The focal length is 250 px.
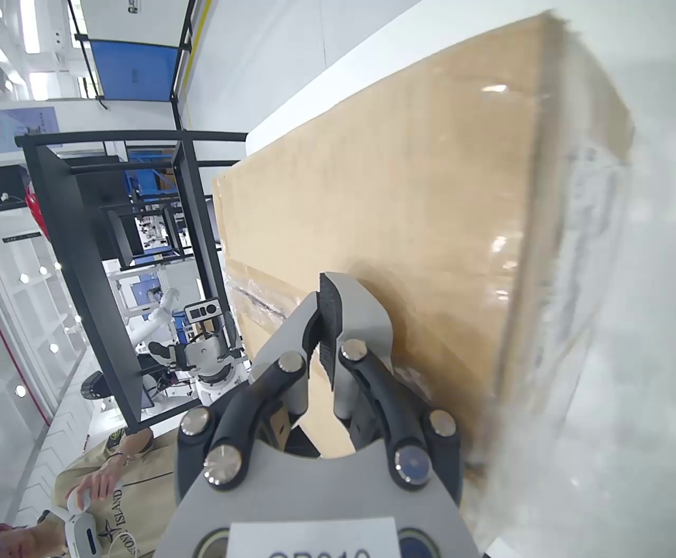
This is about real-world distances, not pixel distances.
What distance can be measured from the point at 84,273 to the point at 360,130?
890 mm

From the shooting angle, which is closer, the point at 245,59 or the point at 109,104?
the point at 245,59

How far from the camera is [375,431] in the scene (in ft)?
0.243

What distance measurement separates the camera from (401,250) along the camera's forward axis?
97 millimetres

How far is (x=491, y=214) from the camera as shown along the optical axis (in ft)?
0.224

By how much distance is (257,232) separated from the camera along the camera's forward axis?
0.201m

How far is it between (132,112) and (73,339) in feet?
12.319

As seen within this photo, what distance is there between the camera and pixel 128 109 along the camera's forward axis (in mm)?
2975

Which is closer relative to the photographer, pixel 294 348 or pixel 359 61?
pixel 294 348

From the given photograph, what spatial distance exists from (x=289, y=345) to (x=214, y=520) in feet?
0.172

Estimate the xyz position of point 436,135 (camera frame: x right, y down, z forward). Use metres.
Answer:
(0.032, -0.046, 0.074)

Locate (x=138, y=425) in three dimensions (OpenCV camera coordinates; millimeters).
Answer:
(-553, 397, 726)

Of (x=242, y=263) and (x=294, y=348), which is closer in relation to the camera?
(x=294, y=348)

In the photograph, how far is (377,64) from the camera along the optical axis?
0.248 m

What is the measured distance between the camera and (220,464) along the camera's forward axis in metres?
0.054

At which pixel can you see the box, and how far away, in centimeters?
(401,200), 9.1 centimeters

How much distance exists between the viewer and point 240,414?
0.068 m

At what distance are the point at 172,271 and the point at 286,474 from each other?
3.450 meters
